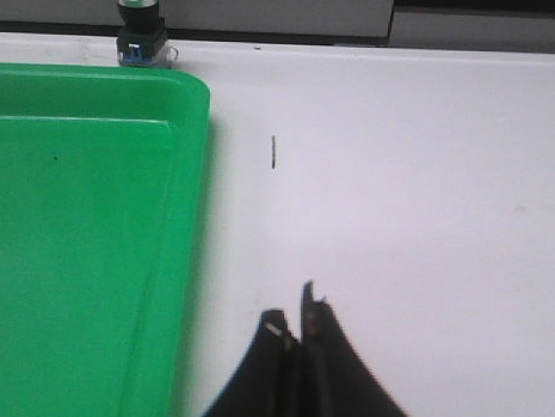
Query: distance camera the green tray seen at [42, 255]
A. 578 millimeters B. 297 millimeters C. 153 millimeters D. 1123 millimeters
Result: B. 297 millimeters
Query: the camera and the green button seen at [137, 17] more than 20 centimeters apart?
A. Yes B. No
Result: A. Yes
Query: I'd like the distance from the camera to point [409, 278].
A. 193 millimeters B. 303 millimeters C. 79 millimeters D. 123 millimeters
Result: B. 303 millimeters
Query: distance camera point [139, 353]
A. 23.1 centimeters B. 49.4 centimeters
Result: A. 23.1 centimeters
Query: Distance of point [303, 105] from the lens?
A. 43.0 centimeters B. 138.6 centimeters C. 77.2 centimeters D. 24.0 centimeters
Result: A. 43.0 centimeters
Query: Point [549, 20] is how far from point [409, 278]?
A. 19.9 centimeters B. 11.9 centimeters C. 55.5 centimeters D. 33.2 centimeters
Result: D. 33.2 centimeters
